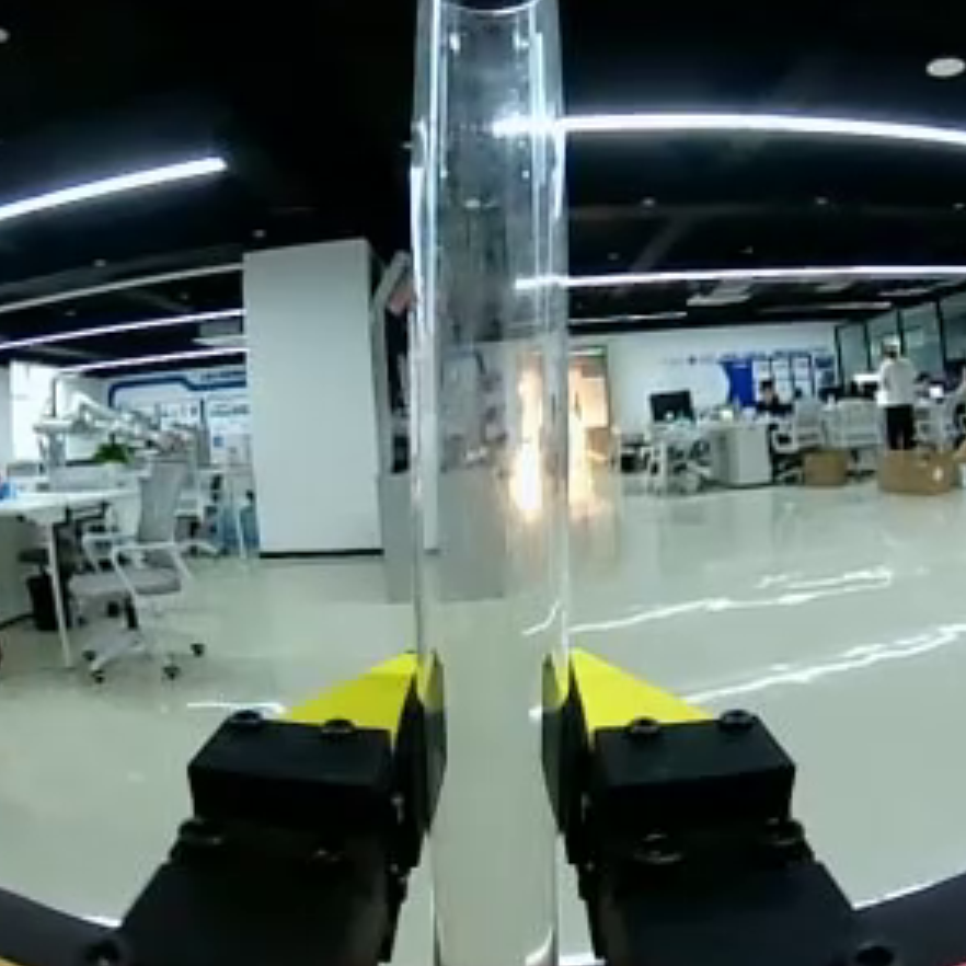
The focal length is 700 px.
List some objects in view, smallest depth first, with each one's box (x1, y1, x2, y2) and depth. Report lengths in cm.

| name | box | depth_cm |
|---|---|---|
| white office chair | [69, 460, 191, 683] | 273.8 |
| cardboard box | [877, 450, 959, 496] | 522.7 |
| white office chair | [825, 398, 884, 467] | 549.4 |
| white office chair | [644, 421, 710, 496] | 549.9 |
| white office chair | [769, 401, 825, 483] | 552.5 |
| white desk | [706, 417, 772, 490] | 554.2 |
| cardboard box | [802, 450, 851, 486] | 562.3 |

